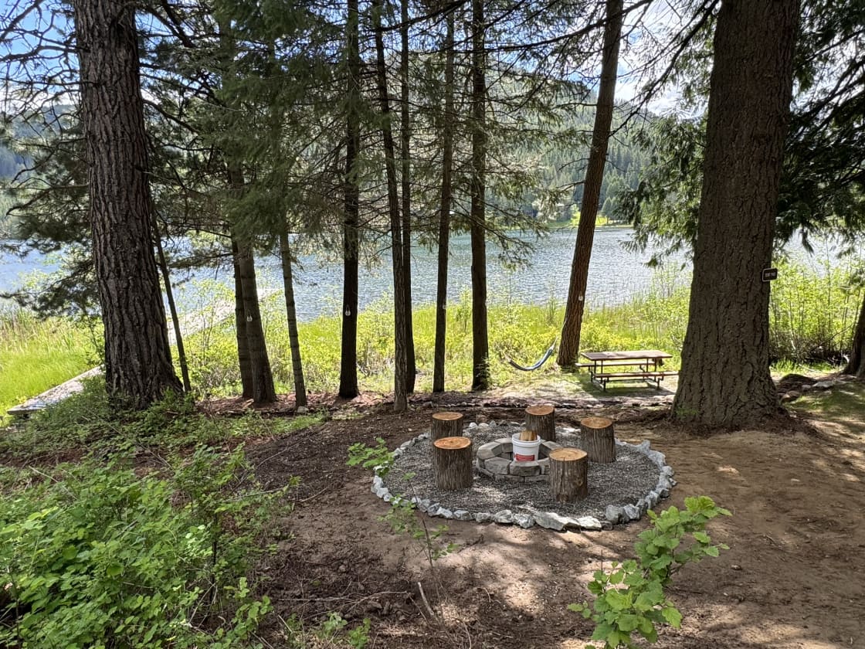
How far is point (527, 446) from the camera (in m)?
3.365
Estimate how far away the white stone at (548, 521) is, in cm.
270.5
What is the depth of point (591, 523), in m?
2.676
